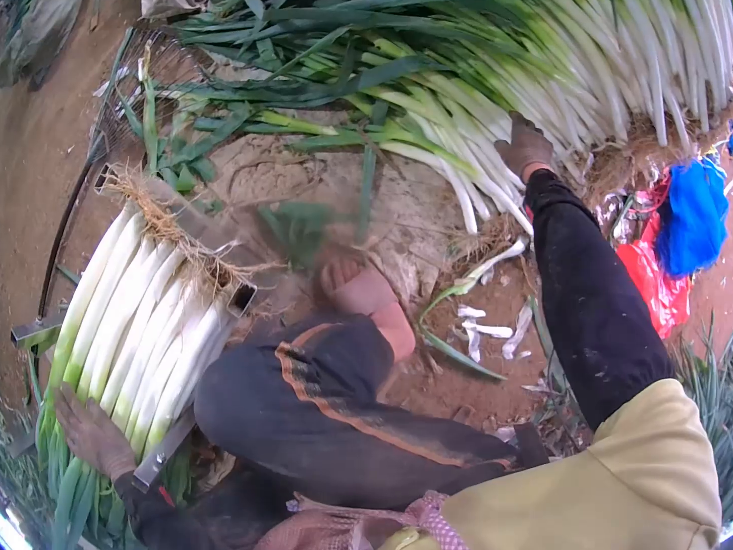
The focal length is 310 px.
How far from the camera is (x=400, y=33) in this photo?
431 millimetres

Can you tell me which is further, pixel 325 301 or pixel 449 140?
pixel 325 301

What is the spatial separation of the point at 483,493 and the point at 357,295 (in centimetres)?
43.2

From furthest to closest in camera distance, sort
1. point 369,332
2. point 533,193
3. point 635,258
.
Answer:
point 635,258, point 369,332, point 533,193

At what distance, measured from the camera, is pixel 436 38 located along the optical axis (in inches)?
17.16

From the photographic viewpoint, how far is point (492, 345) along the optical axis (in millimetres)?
688

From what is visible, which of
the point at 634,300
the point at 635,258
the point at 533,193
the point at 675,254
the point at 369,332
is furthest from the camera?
the point at 675,254

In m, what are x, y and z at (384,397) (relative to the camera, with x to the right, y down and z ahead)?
(0.040, 0.290, 0.696)

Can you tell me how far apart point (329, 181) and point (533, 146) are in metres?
0.410

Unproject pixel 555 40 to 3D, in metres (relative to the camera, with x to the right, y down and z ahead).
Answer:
(0.338, -0.420, 0.358)

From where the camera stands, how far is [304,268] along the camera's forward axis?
0.648m

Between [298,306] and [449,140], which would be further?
[298,306]

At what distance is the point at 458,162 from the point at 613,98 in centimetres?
35.2

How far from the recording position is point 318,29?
430mm

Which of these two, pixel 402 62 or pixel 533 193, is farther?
pixel 402 62

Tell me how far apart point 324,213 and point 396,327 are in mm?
280

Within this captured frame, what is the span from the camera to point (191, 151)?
58.4cm

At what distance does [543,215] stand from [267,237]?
529 millimetres

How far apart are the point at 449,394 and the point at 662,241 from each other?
2.614 ft

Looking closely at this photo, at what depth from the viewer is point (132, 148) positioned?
619 millimetres

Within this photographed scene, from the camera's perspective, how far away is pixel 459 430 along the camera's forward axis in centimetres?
34.2

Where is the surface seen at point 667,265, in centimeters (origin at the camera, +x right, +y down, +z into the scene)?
(94.3, -1.6, 62.5)

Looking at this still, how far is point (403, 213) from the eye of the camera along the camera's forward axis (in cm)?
63.3
